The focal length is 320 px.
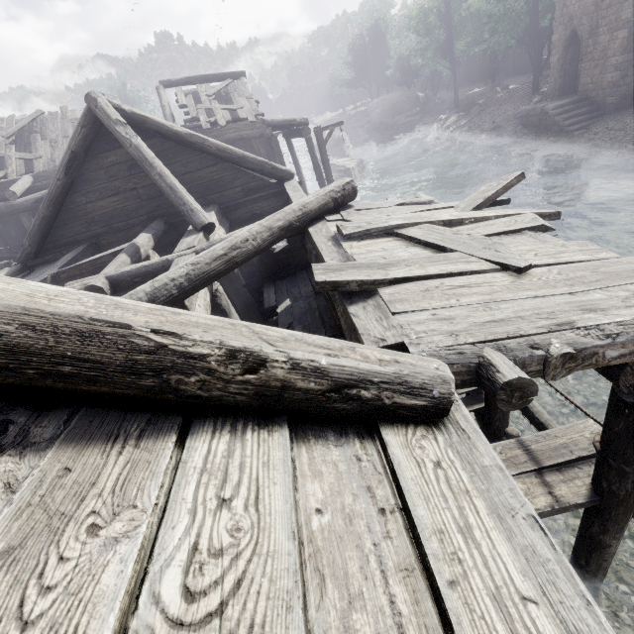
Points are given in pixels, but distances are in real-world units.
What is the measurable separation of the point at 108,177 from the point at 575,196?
65.8ft

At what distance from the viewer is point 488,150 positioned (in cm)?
2470

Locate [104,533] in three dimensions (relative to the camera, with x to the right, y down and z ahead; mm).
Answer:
(-642, 653, 957)

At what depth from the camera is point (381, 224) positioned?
4508 millimetres

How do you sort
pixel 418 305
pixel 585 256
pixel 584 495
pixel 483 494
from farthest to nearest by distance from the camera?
pixel 584 495 > pixel 585 256 > pixel 418 305 > pixel 483 494

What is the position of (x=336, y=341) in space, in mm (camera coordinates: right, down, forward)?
(106, 134, 1744)

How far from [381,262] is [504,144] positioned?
89.4 feet

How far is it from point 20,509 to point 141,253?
7472 millimetres

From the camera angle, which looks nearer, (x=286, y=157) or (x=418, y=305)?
(x=418, y=305)

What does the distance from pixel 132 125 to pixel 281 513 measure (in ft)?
34.2

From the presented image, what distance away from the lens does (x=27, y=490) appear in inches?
41.0

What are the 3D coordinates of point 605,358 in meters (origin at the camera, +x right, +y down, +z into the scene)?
(2.19, 0.31, 2.40)

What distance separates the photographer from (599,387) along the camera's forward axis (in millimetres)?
7855

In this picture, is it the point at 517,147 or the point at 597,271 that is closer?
the point at 597,271

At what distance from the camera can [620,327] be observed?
2.43 metres

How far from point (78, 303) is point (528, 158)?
27.1 meters

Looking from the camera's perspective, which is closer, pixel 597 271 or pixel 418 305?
pixel 418 305

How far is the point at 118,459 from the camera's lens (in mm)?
1197

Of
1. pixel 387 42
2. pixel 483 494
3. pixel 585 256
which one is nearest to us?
pixel 483 494

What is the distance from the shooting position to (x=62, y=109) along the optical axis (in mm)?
17297

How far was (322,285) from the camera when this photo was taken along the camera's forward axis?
10.0 feet

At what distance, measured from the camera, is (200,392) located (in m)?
1.40

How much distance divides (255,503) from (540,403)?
354 inches
